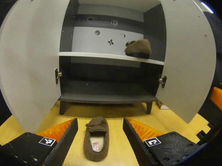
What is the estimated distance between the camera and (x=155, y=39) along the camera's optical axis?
1.481ft

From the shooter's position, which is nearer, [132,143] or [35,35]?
[132,143]

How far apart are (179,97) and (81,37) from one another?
671mm

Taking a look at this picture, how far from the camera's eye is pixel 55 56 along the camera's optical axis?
0.275 m

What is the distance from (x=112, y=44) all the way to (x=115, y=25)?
0.567 ft

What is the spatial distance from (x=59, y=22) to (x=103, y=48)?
397mm

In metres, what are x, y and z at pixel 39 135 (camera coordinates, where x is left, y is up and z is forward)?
(0.083, -0.075, 0.070)

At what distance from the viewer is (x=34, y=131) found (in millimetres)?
138

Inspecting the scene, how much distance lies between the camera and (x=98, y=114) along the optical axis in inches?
16.88

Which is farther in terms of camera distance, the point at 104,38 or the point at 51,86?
the point at 104,38

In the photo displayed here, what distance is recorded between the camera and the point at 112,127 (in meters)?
0.348

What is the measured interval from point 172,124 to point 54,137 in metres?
0.506

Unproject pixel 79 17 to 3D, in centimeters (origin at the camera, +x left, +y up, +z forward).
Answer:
(20.8, 51.8, 47.3)

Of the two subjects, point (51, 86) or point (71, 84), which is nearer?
point (51, 86)

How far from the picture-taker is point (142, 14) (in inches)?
20.87

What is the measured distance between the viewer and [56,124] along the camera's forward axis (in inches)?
12.31

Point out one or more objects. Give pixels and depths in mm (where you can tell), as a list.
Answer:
- brown slipper (96, 138)
- bottom shelf (104, 93): 419 mm

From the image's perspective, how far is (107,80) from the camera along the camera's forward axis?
62.8 centimetres
